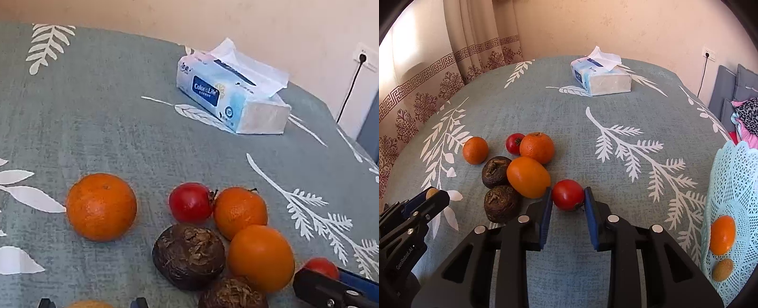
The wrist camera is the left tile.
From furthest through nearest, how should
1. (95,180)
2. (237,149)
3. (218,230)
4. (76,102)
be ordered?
(237,149) > (76,102) > (218,230) > (95,180)

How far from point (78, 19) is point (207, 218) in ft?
3.253

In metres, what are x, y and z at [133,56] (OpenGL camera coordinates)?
(-0.071, 0.139, -0.453)

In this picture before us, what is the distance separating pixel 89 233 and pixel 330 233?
213mm

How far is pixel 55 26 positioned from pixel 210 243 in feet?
1.400

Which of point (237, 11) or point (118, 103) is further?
point (237, 11)

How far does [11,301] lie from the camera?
12.3cm

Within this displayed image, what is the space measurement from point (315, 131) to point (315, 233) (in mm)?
267

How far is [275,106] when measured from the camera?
1.230ft

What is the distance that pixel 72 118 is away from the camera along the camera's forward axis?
277 mm

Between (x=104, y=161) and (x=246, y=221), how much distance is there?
11.3cm

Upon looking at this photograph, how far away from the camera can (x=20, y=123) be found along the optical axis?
24.9 centimetres

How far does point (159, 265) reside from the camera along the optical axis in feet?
0.552

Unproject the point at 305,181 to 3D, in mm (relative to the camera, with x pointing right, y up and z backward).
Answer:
(124, -23, -331)

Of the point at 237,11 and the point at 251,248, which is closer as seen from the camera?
the point at 251,248

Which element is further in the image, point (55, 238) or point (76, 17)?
point (76, 17)

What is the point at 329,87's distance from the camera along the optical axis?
1393 millimetres

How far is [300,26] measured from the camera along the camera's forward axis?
1.215 metres

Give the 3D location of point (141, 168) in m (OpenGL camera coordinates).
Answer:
(-0.037, -0.011, -0.249)

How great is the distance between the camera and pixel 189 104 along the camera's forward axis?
1.284 feet

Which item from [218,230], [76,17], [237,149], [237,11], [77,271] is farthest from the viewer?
[237,11]

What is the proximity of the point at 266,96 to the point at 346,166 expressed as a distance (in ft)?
0.532

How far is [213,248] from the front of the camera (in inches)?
6.88
